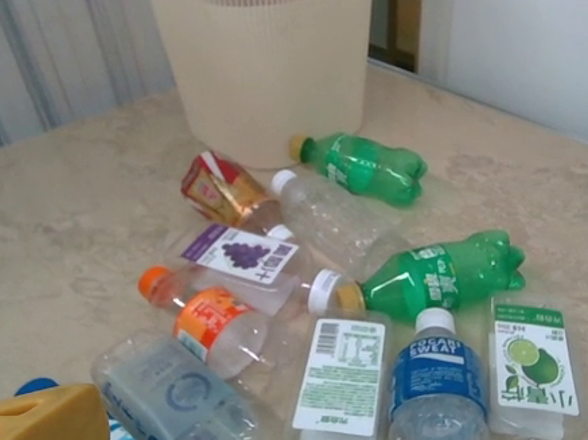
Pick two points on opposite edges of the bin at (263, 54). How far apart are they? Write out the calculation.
Actual size ≈ 23.6 cm
Edges: (162, 33), (368, 33)
Apparent size = 368 - 162 = 206 px
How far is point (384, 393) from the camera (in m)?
0.362
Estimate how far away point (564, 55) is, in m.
0.769
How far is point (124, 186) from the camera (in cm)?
62.3
